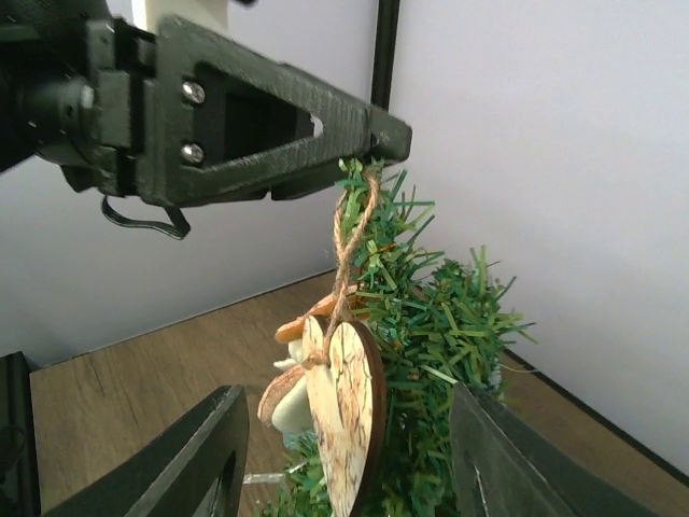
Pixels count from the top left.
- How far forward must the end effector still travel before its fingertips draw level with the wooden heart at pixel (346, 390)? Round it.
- Roughly 4cm
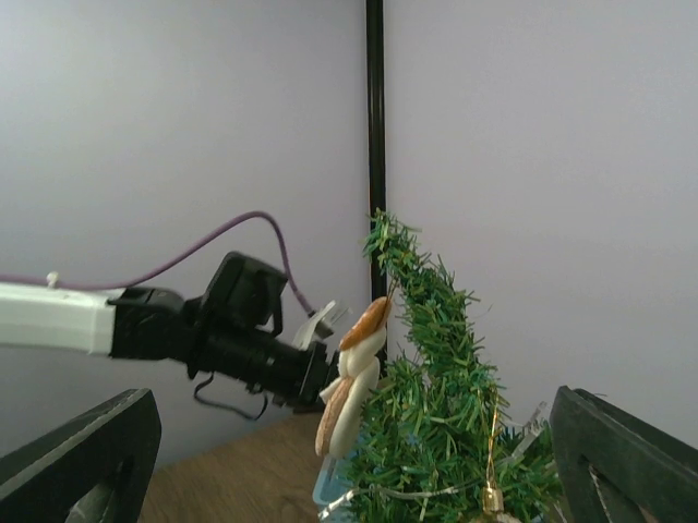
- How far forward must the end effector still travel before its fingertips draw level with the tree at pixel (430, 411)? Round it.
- Roughly 12cm
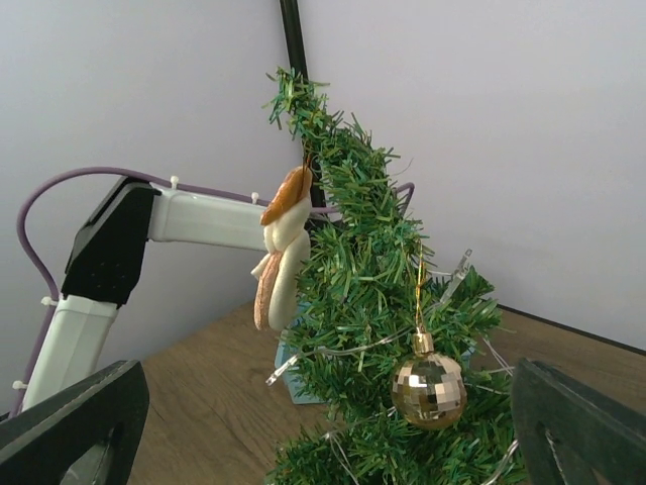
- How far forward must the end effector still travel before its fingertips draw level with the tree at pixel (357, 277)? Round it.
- Roughly 12cm
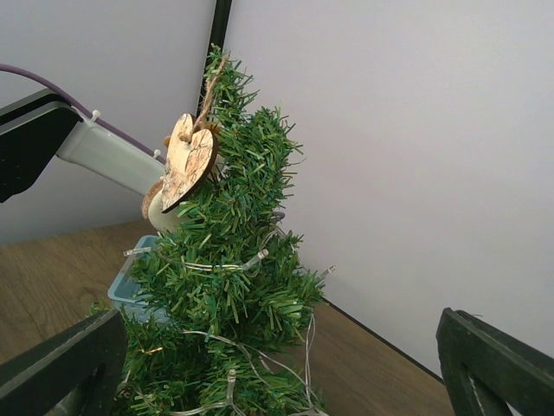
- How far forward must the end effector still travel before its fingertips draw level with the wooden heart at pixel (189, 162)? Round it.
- Roughly 17cm
